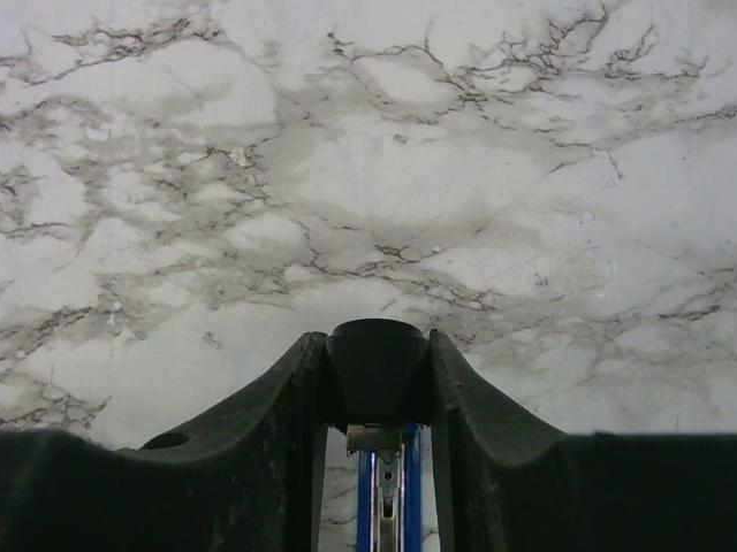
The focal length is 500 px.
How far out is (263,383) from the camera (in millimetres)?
104

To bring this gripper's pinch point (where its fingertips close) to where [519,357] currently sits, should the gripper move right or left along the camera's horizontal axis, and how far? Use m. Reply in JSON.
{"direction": "right", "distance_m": 0.077}

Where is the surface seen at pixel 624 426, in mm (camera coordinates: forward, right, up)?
(250, 133, -78)

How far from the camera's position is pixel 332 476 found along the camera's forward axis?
0.272 m

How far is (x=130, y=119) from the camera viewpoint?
0.292 meters

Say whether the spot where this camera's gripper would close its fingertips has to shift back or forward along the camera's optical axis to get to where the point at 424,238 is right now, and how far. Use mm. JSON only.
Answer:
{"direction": "forward", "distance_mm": 117}

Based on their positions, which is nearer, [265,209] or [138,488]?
[138,488]

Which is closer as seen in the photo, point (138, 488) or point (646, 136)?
point (138, 488)

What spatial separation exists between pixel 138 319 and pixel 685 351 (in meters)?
0.296

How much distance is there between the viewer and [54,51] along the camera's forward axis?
30.0cm

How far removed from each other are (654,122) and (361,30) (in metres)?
0.163

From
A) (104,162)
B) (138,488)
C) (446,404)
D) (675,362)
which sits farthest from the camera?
(104,162)

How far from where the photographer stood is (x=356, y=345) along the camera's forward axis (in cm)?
12.7

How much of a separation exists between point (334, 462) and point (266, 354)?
70 mm

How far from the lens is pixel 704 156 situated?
0.806ft

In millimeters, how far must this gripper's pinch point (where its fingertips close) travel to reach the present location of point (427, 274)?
122

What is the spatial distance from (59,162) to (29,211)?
3.4cm

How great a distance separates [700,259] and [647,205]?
0.038 meters

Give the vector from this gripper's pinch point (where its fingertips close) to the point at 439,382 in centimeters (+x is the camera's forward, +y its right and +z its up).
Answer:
(-3.6, 1.3, -0.4)

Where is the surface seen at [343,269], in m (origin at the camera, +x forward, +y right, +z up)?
(0.273, -0.013, 0.003)

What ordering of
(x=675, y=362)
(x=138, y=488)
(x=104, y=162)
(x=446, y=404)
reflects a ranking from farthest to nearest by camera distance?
(x=104, y=162), (x=675, y=362), (x=446, y=404), (x=138, y=488)

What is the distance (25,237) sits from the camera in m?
0.301

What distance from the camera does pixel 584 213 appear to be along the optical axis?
254mm

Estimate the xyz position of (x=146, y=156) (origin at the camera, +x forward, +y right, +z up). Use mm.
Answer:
(290, -125, 68)

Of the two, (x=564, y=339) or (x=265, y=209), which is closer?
(x=564, y=339)

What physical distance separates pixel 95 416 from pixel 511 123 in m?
0.285

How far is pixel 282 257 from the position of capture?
0.911 feet
